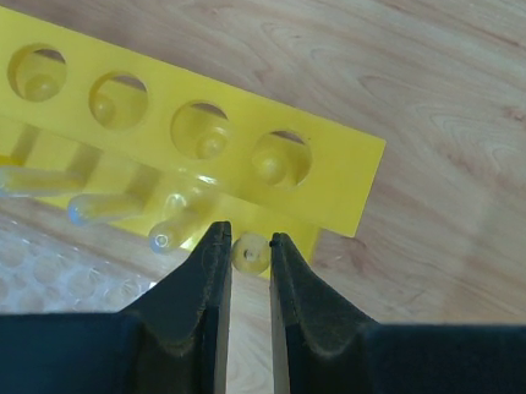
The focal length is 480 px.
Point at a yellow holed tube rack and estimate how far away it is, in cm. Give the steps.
Location: (17, 94)
Opposite edges: (67, 208), (122, 49)
Size in the image = √((122 − 67)² + (208 − 49)²) = 168 px
Actual size ≈ 6.3 cm
Depth = focal length × actual size / size in the image = 480 × 6.3 / 168 = 18.0 cm
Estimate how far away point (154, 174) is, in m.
0.252
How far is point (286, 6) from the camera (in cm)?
27.2
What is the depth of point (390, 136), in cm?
27.0
